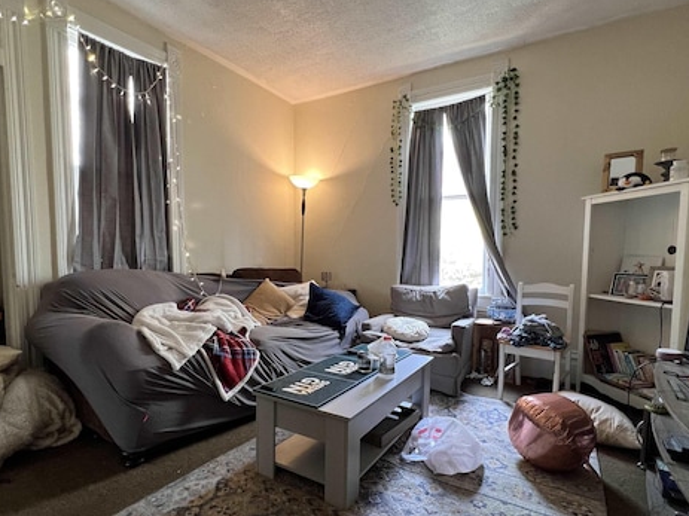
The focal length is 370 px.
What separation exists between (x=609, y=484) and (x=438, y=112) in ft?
10.6

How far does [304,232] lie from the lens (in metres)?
4.58

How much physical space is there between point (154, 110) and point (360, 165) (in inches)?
82.8

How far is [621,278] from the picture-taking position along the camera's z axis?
2.82 m

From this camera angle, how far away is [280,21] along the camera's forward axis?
2955mm

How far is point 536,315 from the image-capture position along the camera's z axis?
2.98 m

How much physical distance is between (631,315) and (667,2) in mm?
2232

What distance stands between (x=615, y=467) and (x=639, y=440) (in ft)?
0.78

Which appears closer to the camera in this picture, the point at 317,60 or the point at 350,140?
the point at 317,60

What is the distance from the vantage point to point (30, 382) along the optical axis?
189cm

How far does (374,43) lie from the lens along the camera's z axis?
3.32m

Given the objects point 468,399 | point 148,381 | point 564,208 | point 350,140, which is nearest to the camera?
point 148,381

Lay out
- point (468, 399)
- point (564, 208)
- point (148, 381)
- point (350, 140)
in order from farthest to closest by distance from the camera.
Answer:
point (350, 140)
point (564, 208)
point (468, 399)
point (148, 381)

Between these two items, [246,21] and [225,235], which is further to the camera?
[225,235]

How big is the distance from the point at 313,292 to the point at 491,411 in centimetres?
168

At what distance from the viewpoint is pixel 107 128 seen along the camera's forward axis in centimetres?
269

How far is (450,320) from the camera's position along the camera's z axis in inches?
132

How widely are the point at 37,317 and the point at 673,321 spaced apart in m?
3.74

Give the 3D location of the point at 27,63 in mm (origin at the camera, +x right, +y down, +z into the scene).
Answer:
(-2030, -1236, 2297)

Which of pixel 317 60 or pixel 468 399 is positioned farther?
pixel 317 60

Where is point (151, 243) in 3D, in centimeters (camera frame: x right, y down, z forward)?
(-160, -11, 294)

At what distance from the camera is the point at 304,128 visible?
452 cm

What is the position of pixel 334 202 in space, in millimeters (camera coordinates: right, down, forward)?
(-143, -623, 4345)
